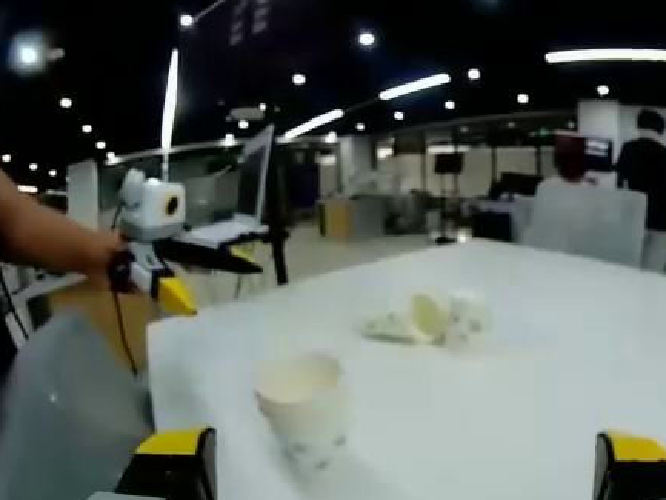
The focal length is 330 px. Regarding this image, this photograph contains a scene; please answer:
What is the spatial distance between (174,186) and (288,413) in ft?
0.939

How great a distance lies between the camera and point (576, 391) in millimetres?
273

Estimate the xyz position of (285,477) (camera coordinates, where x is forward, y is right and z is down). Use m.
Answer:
(0.235, -0.053, 0.195)

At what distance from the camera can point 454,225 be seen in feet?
17.501

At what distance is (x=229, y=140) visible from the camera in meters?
6.134

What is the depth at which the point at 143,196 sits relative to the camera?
32.6cm

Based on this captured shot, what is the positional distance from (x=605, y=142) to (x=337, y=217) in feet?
14.118

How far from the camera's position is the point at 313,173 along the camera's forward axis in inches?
231.99

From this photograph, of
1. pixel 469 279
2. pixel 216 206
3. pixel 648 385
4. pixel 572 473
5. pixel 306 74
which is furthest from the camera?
pixel 216 206

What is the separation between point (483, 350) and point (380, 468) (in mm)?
251

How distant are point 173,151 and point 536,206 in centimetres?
660.0

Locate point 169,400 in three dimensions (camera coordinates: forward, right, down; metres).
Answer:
(0.362, -0.227, 0.186)

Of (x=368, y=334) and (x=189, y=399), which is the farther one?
(x=368, y=334)

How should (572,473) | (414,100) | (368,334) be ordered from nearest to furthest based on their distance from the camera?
1. (572,473)
2. (368,334)
3. (414,100)

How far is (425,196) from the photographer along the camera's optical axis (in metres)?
5.574

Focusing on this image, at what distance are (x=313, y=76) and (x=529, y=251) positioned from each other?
430.4 cm

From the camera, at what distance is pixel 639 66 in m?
2.321

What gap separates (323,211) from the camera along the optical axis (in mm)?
5875

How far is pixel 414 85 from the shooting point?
418.8 centimetres

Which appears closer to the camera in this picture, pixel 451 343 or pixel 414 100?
pixel 451 343

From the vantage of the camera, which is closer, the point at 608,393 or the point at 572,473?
the point at 572,473

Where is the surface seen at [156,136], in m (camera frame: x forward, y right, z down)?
(5.450, -3.548, -2.273)

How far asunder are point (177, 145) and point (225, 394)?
22.155 ft
